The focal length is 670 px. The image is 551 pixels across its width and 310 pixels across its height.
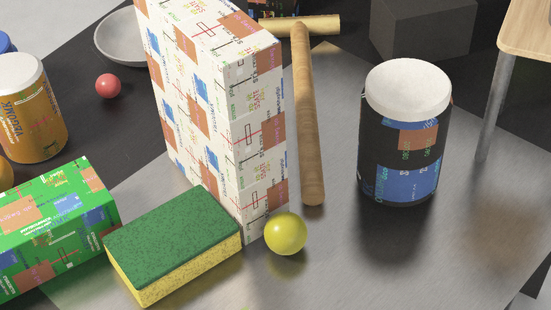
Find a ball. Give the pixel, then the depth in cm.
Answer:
[285, 233], 63.2 cm

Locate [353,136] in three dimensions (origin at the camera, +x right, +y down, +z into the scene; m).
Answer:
(0.091, -0.021, 0.774)

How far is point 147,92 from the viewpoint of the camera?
2.791 ft

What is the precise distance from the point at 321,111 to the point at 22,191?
0.353 m

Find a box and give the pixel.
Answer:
(422, 28)

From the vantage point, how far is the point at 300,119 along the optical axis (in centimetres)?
76.5

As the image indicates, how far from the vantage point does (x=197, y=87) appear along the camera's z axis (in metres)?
0.576

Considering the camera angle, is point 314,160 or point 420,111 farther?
point 314,160

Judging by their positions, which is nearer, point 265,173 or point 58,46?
point 265,173

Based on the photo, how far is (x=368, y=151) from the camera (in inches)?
25.98

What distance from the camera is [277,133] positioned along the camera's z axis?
596 millimetres

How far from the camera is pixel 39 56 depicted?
2.088 m

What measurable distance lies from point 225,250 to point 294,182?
123 millimetres

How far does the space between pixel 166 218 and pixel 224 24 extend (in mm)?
210

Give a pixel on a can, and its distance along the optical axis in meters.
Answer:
(28, 111), 0.716 meters

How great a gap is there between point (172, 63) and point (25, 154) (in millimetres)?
255

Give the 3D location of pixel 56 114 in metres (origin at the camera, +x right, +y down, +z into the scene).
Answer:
(-0.249, -0.046, 0.757)

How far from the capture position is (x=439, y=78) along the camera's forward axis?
0.630 m

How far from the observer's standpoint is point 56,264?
646 mm
